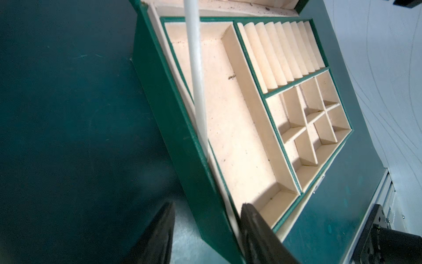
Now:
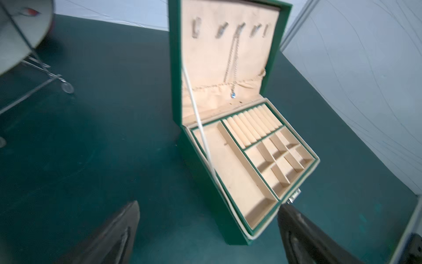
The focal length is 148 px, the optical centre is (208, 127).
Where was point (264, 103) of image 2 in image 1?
[308, 21]
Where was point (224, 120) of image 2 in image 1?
[240, 25]
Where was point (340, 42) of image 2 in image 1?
out of view
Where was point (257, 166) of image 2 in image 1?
[278, 130]
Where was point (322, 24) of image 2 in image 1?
out of view
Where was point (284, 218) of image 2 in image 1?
on the gripper
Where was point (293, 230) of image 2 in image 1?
on the gripper
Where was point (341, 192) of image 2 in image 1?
[340, 167]
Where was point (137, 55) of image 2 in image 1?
out of view
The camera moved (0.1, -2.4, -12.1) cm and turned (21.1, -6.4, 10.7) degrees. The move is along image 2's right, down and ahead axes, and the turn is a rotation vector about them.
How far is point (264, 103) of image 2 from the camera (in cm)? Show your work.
Match in image 1: (308, 21)
Lens distortion: small, but non-square pixels can throw off triangulation
Estimated depth ≈ 32.7 cm
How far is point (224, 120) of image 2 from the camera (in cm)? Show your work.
Match in image 1: (240, 25)
Lens distortion: small, but non-square pixels can throw off triangulation
Estimated depth ≈ 26.5 cm
